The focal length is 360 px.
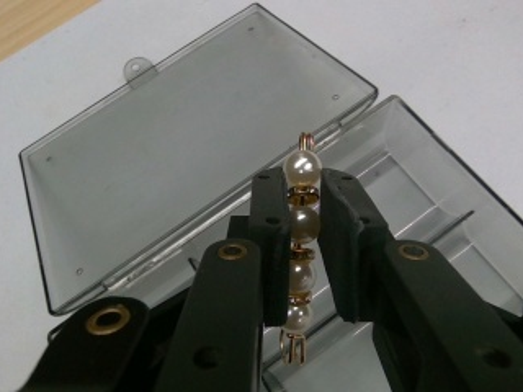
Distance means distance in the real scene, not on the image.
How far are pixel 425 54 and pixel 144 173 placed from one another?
18.6 centimetres

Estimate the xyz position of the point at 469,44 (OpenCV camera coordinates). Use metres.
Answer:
(0.128, -0.093, 0.211)

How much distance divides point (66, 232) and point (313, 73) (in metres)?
0.163

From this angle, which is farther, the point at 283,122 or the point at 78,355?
the point at 283,122

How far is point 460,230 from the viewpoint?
17.7 cm

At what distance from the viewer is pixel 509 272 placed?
16.7 centimetres

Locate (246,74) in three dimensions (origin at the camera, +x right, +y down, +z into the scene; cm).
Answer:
(-0.9, -7.6, 22.3)

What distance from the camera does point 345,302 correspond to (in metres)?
0.087

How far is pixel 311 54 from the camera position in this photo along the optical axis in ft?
0.676

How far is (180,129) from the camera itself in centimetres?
22.0

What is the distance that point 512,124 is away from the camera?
192 mm

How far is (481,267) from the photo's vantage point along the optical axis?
171 millimetres

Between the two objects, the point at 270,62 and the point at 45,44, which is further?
the point at 45,44

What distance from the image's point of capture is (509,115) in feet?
0.635

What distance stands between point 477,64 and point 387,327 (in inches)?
7.84

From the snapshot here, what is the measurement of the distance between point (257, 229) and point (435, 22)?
0.703ft

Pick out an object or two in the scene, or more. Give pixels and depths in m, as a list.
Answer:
- pearl hair clip (301, 224): 0.106 m
